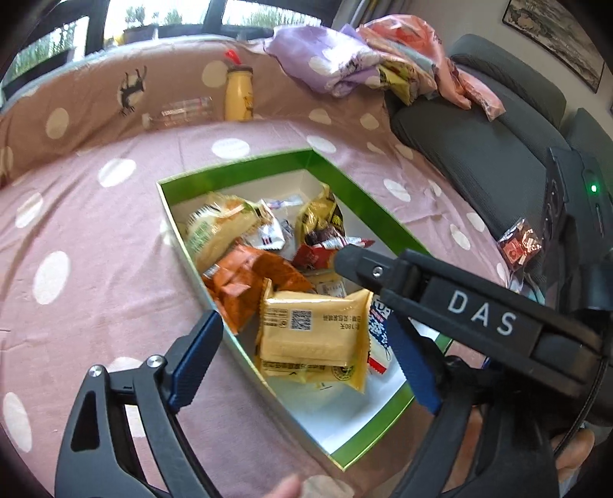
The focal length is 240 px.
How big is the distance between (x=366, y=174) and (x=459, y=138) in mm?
431

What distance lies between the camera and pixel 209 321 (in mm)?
95

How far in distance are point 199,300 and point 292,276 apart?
0.091 m

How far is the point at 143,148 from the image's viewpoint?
0.311m

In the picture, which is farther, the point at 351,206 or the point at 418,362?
the point at 351,206

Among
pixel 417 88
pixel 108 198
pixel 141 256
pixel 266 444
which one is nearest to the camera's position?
pixel 266 444

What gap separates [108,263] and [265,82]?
19.93 inches

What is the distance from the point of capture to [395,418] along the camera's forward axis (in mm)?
112

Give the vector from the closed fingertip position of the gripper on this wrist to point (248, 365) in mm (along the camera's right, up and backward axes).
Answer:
(-34, -32, 8)

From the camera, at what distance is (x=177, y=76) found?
13.65 inches

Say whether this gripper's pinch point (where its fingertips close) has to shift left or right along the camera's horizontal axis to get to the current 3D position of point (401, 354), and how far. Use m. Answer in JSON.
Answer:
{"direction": "right", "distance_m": 0.040}

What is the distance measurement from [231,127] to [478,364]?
0.596 meters

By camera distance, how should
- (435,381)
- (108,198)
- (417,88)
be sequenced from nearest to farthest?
1. (435,381)
2. (108,198)
3. (417,88)

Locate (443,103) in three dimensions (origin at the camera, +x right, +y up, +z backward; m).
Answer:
(0.465, 0.504, -0.585)

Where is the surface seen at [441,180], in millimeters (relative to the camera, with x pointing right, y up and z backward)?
(405, 212, -602)

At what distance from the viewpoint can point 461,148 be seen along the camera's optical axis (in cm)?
56.3

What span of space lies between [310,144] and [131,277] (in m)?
0.396

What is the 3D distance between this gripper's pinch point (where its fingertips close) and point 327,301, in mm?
35

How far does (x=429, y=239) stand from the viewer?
374 mm

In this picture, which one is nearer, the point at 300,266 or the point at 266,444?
the point at 266,444

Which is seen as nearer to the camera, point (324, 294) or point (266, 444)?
point (266, 444)

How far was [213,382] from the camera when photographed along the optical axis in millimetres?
156

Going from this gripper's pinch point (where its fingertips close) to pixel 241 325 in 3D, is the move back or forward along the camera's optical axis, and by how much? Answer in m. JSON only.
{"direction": "forward", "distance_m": 0.022}

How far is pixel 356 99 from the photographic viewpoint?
602 millimetres

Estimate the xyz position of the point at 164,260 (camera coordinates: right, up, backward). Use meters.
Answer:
(-0.148, -0.010, -0.212)

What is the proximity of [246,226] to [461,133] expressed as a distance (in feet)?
2.406

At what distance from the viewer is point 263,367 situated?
151mm
